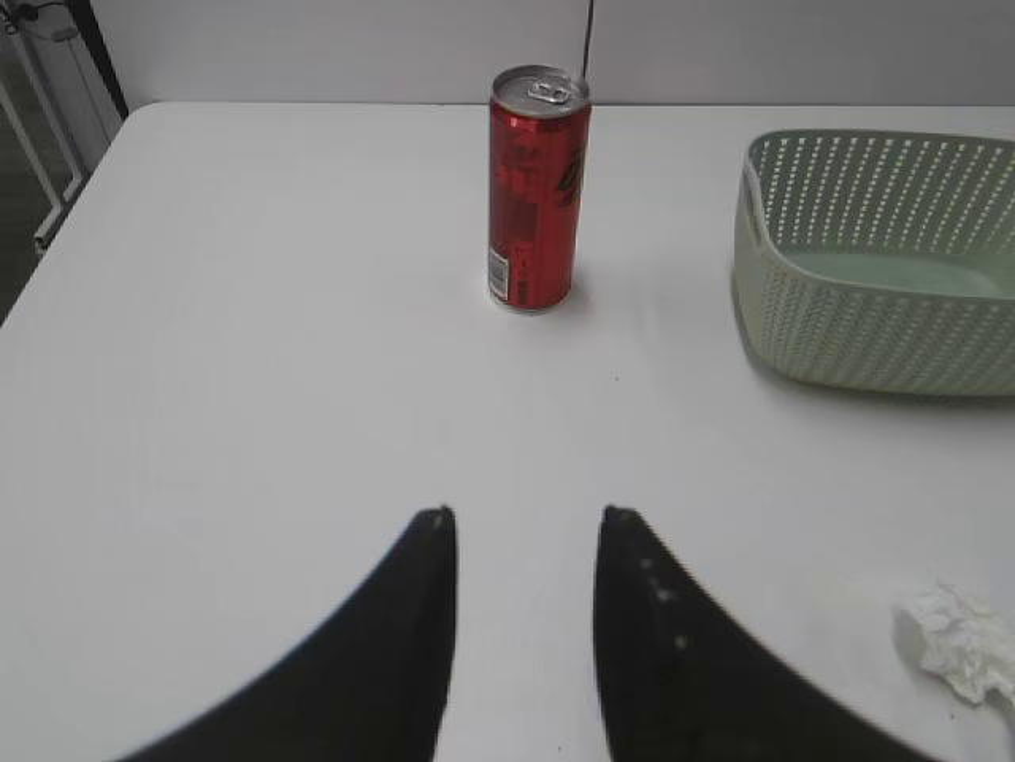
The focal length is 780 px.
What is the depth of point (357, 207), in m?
0.605
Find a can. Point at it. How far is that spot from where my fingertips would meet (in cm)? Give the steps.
Where the fingertips would meet: pixel (526, 570), depth ≈ 12.0 cm
Can: pixel (541, 107), depth ≈ 41.8 cm
Ahead = object depth − fingertip depth = 41.8 − 12.0 = 29.8 cm
Right of the fingertips ≈ 1.4 cm
Down from the fingertips ≈ -16.8 cm
Total distance = √(ahead² + right² + down²) = √(29.8² + 1.4² + (-16.8)²) = 34.2 cm
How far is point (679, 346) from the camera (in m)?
0.498
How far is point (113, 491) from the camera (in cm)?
42.4
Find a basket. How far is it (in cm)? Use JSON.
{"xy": [847, 262], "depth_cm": 55.5}
